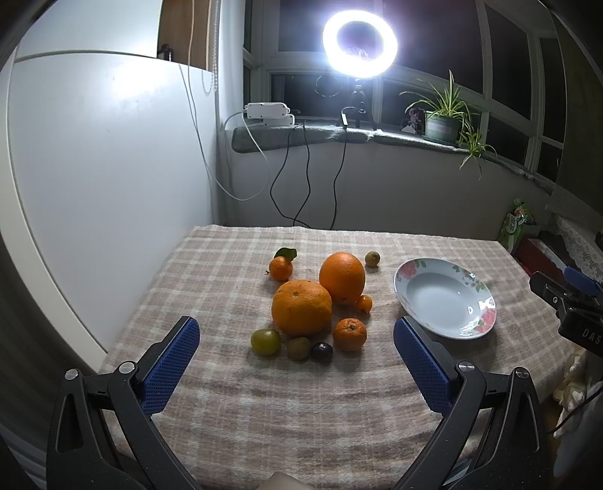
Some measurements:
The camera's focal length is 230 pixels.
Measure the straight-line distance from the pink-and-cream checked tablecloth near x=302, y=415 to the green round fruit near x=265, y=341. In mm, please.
about 92 millimetres
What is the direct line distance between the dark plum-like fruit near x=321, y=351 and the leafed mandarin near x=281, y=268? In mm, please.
about 150 millimetres
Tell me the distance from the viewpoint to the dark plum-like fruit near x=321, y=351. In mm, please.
about 238 millimetres
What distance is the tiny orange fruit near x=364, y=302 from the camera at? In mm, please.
about 299 millimetres
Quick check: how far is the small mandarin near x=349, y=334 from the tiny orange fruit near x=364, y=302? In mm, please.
about 70 millimetres
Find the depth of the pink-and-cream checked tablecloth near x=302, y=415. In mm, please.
about 189 millimetres
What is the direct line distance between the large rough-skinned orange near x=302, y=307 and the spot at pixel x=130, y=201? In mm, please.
about 319 millimetres
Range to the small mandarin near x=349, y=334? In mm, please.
about 241 millimetres
